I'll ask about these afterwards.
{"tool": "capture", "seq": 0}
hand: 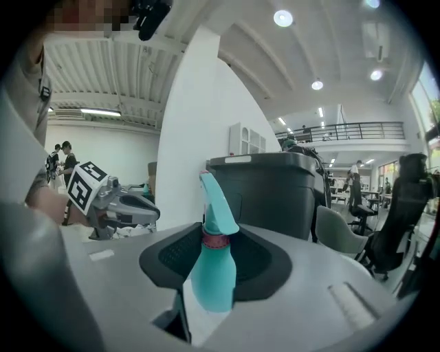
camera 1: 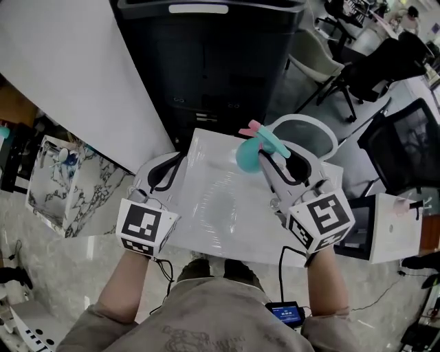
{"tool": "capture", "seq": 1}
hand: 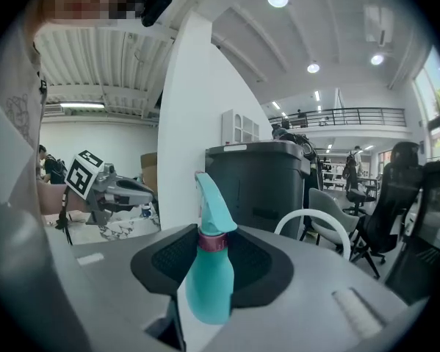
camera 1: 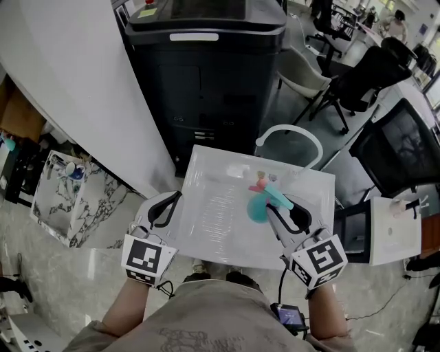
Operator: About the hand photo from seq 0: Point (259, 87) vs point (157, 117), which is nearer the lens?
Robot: Point (157, 117), it seems.
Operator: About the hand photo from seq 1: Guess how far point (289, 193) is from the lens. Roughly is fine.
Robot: Roughly 0.4 m.
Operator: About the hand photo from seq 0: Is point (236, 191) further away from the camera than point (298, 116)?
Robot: No
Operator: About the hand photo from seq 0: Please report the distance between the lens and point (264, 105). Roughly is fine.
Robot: That's 4.8 m.
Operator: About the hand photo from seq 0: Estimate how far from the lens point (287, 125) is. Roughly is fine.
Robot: 4.9 m from the camera.
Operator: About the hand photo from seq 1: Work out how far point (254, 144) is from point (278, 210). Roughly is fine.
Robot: About 0.3 m.
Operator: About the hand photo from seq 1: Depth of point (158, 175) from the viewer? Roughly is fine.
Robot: Roughly 0.6 m from the viewpoint.
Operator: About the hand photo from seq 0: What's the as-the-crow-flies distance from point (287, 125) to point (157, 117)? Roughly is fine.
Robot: roughly 6.2 m
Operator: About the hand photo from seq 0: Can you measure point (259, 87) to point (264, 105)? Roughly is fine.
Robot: Roughly 1.0 m.
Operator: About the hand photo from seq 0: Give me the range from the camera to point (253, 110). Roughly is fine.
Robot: Close to 2.2 m.
